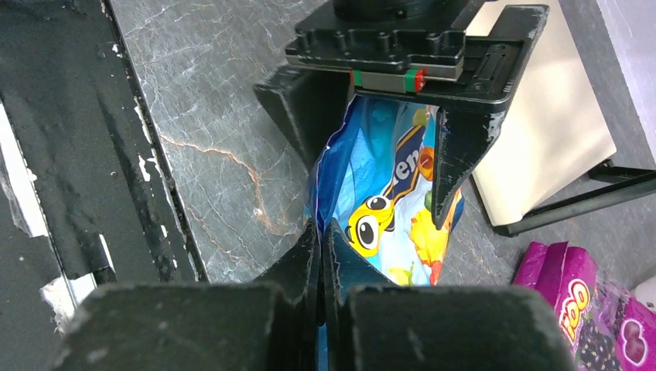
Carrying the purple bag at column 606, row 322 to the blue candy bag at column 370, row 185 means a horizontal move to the left in the frame.
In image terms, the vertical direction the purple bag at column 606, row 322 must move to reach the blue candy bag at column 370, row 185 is up.
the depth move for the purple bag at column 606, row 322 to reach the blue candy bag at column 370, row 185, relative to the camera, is closer
